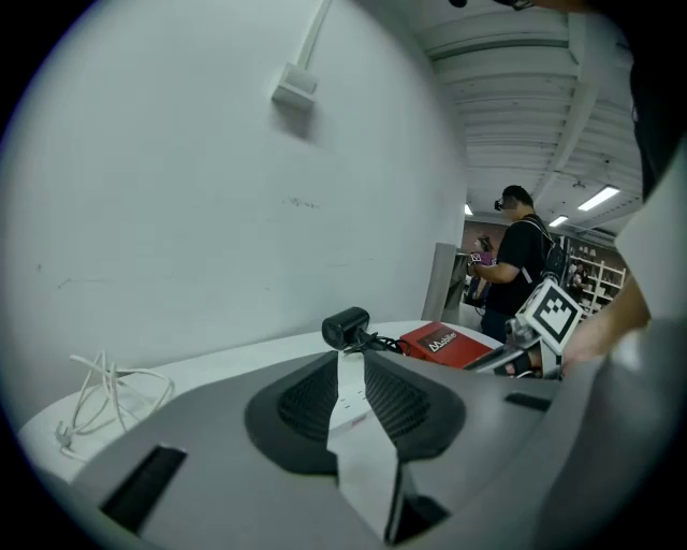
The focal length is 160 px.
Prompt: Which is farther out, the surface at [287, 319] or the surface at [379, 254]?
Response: Probably the surface at [379, 254].

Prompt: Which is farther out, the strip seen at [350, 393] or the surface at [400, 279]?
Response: Probably the surface at [400, 279].

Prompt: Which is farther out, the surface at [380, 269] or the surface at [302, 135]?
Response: Probably the surface at [380, 269].

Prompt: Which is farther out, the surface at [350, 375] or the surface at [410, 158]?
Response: Probably the surface at [410, 158].

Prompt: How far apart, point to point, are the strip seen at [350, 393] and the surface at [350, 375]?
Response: They're about 0.075 m apart.

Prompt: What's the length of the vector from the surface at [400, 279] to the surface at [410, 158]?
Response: I'd say 0.547 m.

